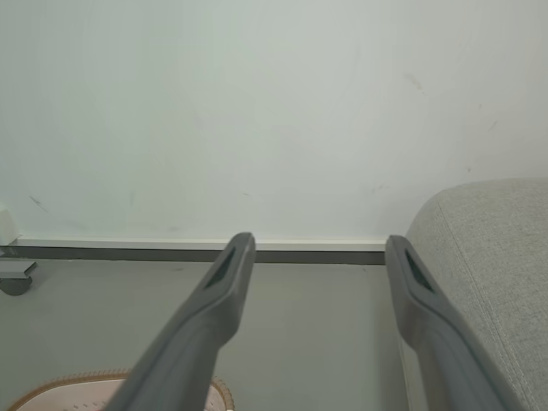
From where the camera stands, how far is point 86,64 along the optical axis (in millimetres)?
698

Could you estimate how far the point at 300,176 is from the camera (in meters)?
0.716

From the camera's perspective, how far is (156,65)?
0.670m

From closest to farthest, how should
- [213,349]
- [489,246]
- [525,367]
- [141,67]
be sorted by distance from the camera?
[213,349]
[525,367]
[489,246]
[141,67]

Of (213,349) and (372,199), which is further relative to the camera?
(372,199)

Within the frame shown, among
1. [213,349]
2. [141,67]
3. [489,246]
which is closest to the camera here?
[213,349]

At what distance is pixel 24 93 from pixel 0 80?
0.053 meters

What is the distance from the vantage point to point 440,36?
1.757 ft

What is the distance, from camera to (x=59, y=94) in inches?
29.15

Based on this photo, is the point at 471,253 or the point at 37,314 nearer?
the point at 471,253

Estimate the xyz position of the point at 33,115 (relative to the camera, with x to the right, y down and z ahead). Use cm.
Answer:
(-51.2, -19.2, 77.8)

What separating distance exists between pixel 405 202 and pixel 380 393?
381 mm

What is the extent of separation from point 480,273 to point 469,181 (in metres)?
0.428

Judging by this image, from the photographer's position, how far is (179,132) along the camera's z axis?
0.725m

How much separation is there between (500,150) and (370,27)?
34.0 cm

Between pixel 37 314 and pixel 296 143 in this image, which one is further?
pixel 37 314

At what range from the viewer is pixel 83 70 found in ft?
2.312

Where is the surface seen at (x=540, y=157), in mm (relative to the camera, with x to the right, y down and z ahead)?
(518, -97, 583)

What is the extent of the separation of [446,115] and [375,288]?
1.284 ft

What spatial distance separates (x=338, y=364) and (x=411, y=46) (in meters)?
0.576

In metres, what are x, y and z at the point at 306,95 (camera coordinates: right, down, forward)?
(0.061, -0.206, 0.634)

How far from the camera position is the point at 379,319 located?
645mm

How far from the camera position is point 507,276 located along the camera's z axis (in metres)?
0.263
